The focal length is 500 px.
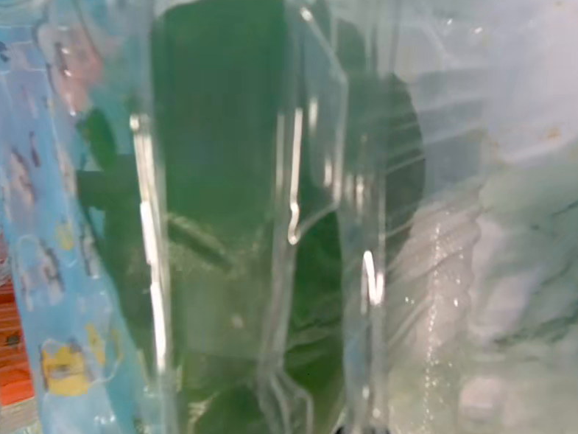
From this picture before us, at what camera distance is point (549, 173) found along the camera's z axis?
0.371 ft

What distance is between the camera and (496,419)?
0.127 m

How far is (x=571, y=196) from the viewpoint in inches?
4.32

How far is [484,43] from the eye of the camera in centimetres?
12.4

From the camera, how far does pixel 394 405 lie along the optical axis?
0.492 ft

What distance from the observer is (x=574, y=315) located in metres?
0.111

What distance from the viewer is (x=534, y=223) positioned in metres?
0.117

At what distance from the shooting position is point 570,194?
0.110 meters

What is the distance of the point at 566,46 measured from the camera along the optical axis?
108mm
